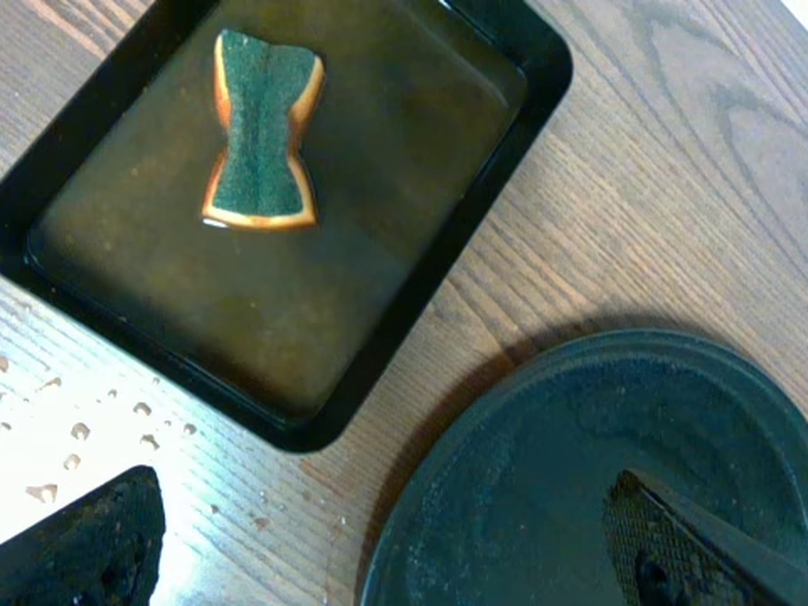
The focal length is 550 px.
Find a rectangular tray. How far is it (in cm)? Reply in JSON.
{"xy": [266, 317], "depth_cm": 29.4}
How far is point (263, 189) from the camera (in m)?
0.269
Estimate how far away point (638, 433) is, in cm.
35.8
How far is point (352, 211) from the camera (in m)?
0.308
